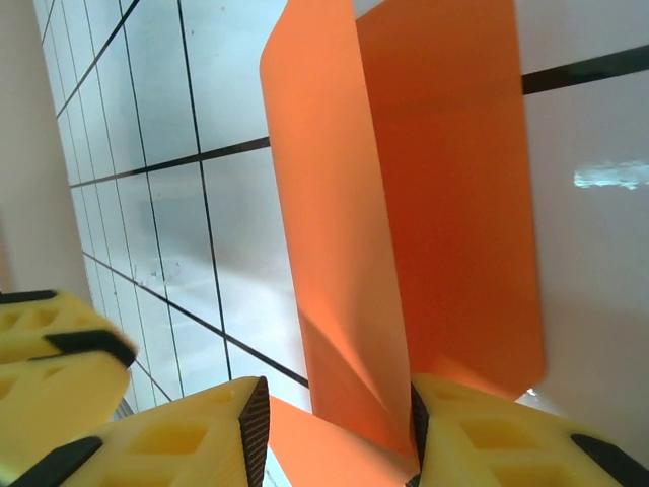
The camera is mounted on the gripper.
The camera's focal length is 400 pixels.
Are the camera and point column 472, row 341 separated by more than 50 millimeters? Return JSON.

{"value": true}

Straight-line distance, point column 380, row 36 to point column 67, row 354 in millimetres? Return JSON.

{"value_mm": 131}

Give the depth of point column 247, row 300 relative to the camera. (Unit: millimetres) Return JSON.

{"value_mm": 199}

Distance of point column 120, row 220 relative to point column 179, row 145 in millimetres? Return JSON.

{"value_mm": 193}

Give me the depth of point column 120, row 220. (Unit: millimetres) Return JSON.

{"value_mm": 383}

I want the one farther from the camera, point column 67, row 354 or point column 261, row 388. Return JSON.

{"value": "point column 67, row 354"}

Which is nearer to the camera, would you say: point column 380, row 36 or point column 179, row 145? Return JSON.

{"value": "point column 380, row 36"}

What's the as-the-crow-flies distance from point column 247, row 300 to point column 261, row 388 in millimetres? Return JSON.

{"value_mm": 112}

